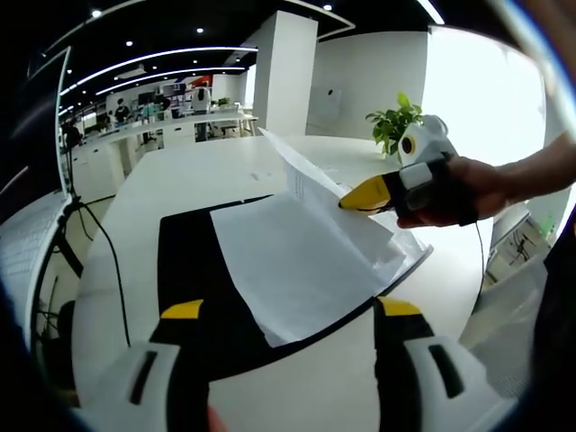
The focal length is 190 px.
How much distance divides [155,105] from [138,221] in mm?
5636

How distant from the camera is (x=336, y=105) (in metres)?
2.85

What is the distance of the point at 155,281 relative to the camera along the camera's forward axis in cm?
21.1

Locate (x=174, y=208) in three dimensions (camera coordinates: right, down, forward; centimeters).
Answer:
(-25.9, -1.7, 36.5)

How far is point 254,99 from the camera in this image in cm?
270.4

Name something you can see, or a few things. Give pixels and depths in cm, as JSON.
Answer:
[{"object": "blank page", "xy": [288, 261], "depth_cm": 27.5}]

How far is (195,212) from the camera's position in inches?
14.18

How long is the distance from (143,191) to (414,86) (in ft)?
9.73

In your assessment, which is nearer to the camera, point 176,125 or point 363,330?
point 363,330

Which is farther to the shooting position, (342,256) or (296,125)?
(296,125)

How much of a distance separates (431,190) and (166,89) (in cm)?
536.5

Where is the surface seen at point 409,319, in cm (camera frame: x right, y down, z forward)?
(6.0, 5.2, 7.2)

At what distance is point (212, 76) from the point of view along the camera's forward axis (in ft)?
16.64

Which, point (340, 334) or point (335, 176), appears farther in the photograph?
point (335, 176)

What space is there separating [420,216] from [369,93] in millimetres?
3050

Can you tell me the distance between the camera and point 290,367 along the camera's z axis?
15.0 centimetres

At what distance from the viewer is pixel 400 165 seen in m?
0.79

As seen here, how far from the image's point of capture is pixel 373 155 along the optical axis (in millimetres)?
961
